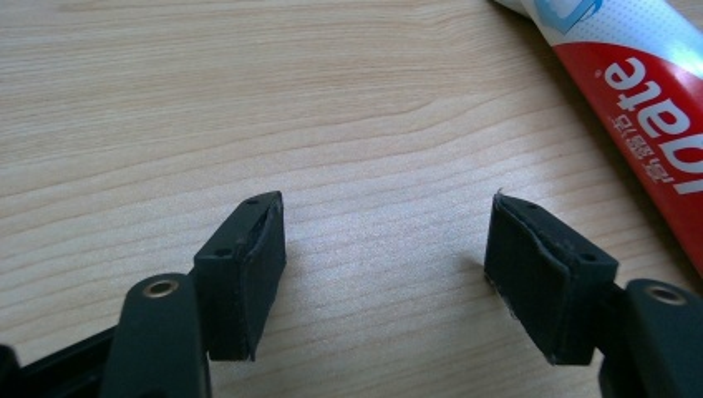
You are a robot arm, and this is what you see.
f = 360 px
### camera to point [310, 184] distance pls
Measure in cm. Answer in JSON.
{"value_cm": 12.2}

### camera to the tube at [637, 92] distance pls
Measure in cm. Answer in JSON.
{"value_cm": 10.7}

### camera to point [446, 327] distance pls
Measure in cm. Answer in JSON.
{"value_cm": 10.0}

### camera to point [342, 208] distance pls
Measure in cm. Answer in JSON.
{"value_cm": 11.8}

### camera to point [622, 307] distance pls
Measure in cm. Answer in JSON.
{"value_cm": 6.1}

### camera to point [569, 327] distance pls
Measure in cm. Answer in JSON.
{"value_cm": 6.6}

